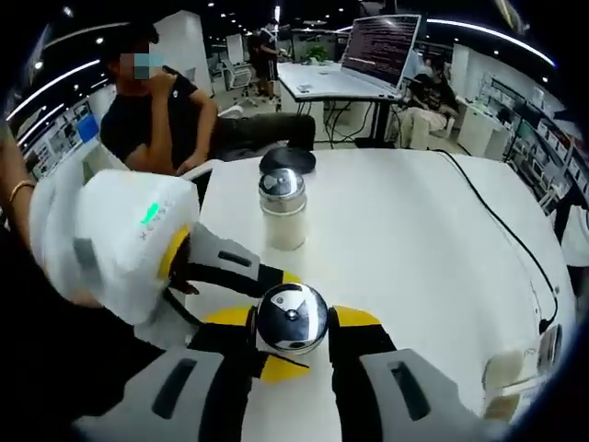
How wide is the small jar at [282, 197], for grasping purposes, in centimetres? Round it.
The small jar at [282, 197]: about 4 cm.

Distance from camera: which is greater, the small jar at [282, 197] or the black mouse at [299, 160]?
The black mouse.

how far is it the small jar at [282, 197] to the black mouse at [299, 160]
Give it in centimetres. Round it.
Best guess: 18 cm.

